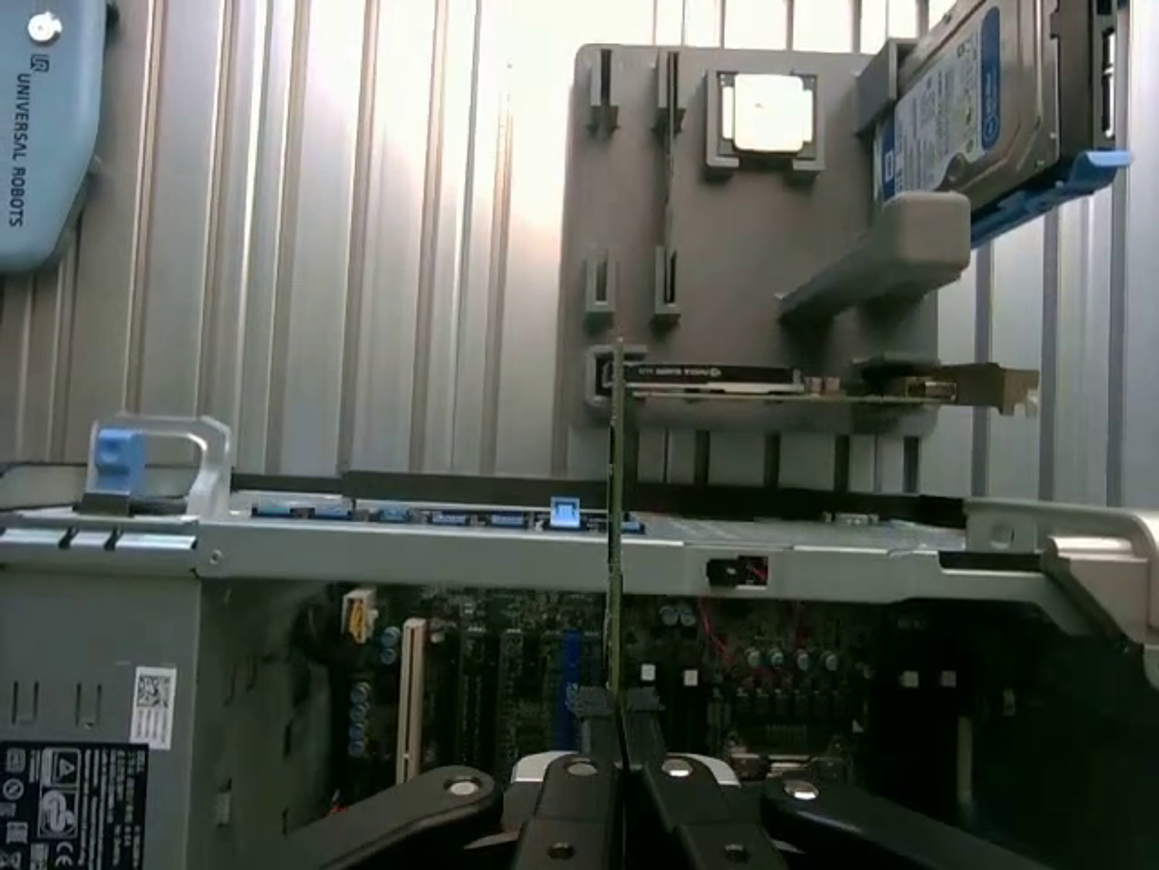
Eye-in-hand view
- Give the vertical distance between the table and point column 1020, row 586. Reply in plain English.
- It's 0.136 m up.
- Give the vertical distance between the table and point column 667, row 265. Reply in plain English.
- Its height is 0.018 m.
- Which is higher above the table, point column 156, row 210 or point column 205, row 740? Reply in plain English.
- Point column 205, row 740 is higher.
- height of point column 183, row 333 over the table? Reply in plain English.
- Its height is 0.000 m.
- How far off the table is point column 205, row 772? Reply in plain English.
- It's 0.137 m up.
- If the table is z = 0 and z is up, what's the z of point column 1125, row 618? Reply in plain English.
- Its height is 0.148 m.
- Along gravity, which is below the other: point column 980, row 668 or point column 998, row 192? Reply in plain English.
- It's point column 980, row 668.
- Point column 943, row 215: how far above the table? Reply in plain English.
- Its height is 0.134 m.
